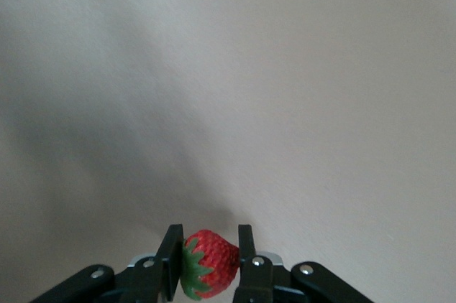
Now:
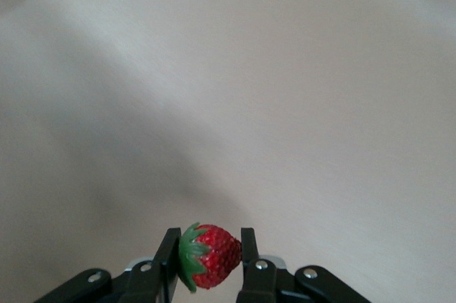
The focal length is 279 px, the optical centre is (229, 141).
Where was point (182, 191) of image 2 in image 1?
[196, 230]
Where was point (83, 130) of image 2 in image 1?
[88, 117]
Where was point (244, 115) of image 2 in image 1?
[296, 153]
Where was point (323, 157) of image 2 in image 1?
[381, 229]
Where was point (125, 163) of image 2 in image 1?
[131, 174]
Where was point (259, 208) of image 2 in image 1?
hidden
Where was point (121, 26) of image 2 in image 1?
[170, 5]
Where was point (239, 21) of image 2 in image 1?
[312, 40]
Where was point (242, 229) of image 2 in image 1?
on the gripper
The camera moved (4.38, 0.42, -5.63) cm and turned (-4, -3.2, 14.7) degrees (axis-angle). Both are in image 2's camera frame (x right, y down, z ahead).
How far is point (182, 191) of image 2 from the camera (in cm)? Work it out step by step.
In image 1: (196, 230)
Lens distortion: small
Without the rotation = (196, 230) rotated by (4, 3.2, -14.7) degrees = (233, 212)
Shift in x = 233 − 182 = 51 px
Pixels from centre = 233 − 229 = 4 px
Depth = (focal length × move right − pixels from centre × move ahead) / shift = (279 × 4.38 − 4 × (-5.63)) / 51 = (1222.02 − (-22.52)) / 51 = 1244.54 / 51 = 24.4 cm
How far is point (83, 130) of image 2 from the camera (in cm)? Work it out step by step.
In image 1: (88, 117)
Lens distortion: small
Without the rotation = (88, 117) rotated by (4, 3.2, -14.7) degrees = (103, 132)
Shift in x = 103 − 83 = 20 px
Pixels from centre = 103 − 229 = -126 px
Depth = (focal length × move right − pixels from centre × move ahead) / shift = (279 × 4.38 − (-126) × (-5.63)) / 20 = (1222.02 − 709.38) / 20 = 512.64 / 20 = 25.6 cm
